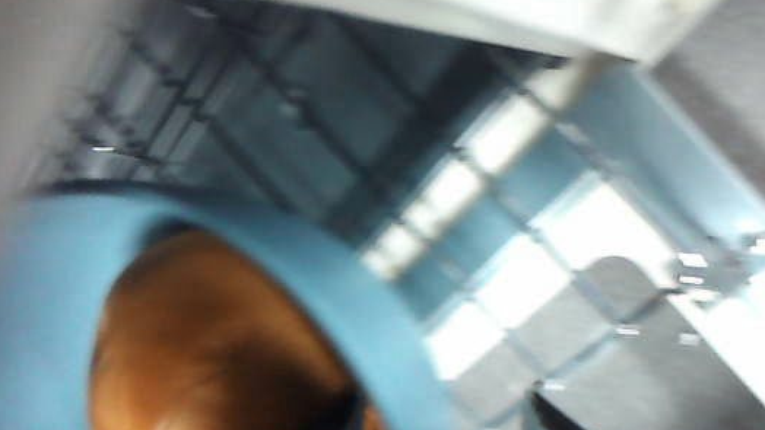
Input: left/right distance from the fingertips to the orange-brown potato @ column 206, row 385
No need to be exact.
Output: 4 centimetres left
